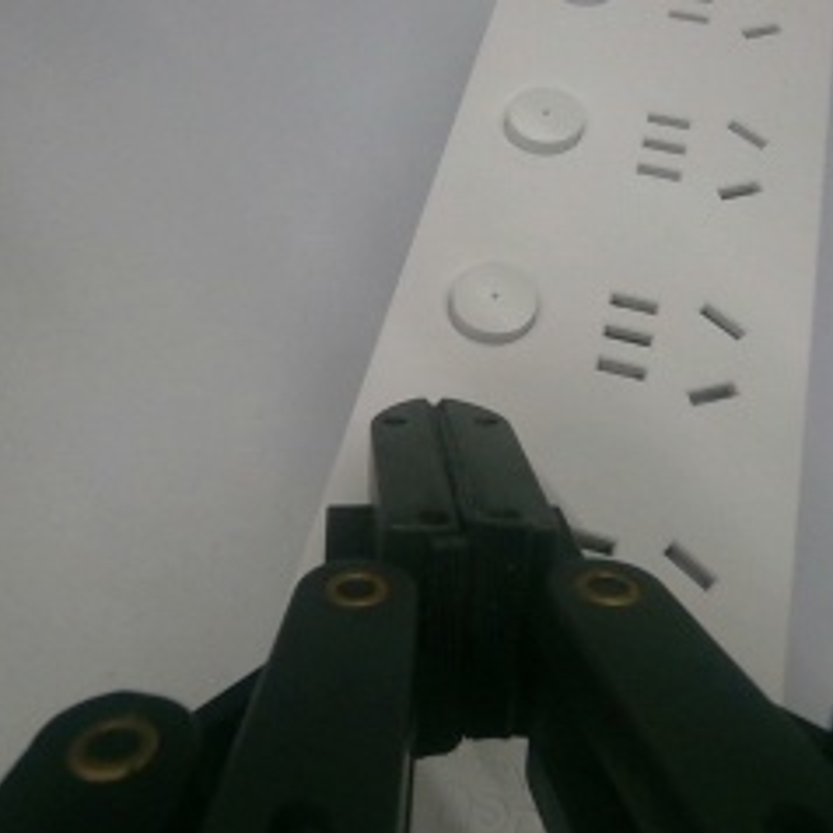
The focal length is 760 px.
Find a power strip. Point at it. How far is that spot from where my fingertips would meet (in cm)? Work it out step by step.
Where the fingertips would meet: pixel (409, 464), depth: about 11.2 cm
Power strip: pixel (600, 313), depth: about 12.6 cm
Forward = object depth - fingertip depth = 12.6 - 11.2 = 1.4 cm
Right of the fingertips: about 3.3 cm
Down from the fingertips: about -2.4 cm
Distance = sqrt(forward^2 + right^2 + down^2) = sqrt(1.4^2 + 3.3^2 + (-2.4)^2) = 4.3 cm
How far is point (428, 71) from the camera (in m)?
0.196
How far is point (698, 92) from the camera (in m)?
0.146
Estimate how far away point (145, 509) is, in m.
0.148
